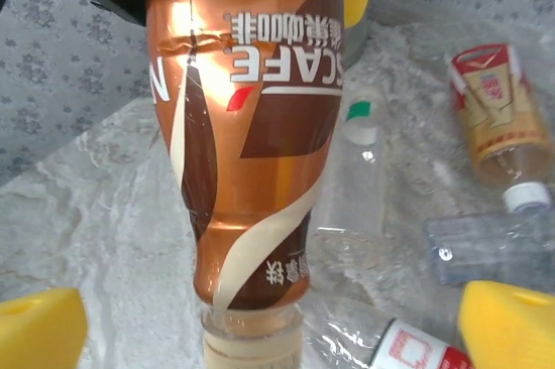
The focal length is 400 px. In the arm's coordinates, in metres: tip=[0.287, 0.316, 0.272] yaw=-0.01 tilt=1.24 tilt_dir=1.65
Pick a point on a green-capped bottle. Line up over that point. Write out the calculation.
Green-capped bottle: pixel (358, 165)
Spot straight below the gripper: (302, 354)
Gap right in the image ≈ 0.039 m
Gap up in the image ≈ 0.253 m
Image right, in the arm's axes = (cos(yaw), sin(yaw)) = (cos(-0.01), sin(-0.01)) = (1.000, -0.010)
Image up, in the arm's axes = (-sin(yaw), cos(yaw)) = (0.010, 1.000)
Move = gap right × image right + gap up × image up = 0.039 × (1.000, -0.010) + 0.253 × (0.010, 1.000) = (0.042, 0.253) m
Goal = tip + move = (0.287, 0.316) + (0.042, 0.253) = (0.329, 0.569) m
Distance to move = √(0.042² + 0.253²) = 0.256 m
Lined up to begin with (within 0.02 m)? 0.256 ≥ 0.02, so no
